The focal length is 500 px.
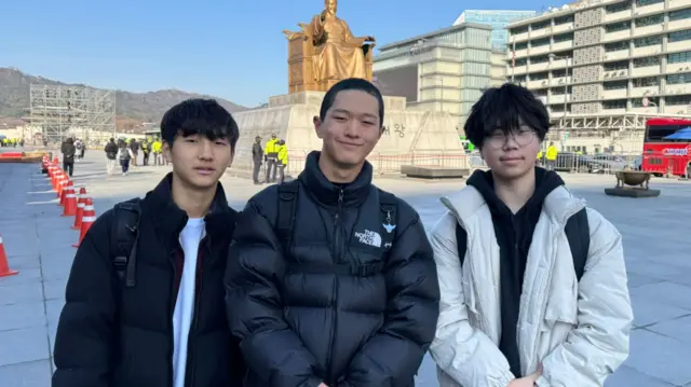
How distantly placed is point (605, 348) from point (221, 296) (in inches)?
55.9

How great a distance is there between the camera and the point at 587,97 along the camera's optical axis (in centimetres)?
6006

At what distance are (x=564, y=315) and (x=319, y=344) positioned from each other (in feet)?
2.93

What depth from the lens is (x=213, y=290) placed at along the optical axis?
191 centimetres

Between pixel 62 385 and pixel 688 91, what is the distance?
6126 cm

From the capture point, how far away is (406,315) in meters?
1.81

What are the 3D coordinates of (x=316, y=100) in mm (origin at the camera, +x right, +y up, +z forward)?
(-1110, 3601, 19469)

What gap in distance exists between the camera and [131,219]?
5.99 feet

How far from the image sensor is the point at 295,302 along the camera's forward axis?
1.78 meters

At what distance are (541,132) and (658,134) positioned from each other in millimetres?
25131

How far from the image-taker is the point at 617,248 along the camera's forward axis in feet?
6.09

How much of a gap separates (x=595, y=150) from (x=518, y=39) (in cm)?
2972

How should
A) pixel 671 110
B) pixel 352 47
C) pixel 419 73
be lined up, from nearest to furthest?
pixel 352 47
pixel 671 110
pixel 419 73

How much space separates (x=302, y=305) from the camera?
1771mm

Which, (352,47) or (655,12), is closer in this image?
(352,47)

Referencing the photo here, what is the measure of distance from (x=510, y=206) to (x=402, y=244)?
51 centimetres

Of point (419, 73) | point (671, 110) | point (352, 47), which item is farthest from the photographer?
point (419, 73)

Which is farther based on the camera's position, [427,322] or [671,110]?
[671,110]

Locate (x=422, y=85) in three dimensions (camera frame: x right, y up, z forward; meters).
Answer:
(11.24, 15.71, 73.06)

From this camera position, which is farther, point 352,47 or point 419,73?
point 419,73

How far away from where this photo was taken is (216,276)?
192 cm

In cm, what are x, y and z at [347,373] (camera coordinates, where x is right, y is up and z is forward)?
(1, -64, 177)

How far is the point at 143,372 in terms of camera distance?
71.7 inches
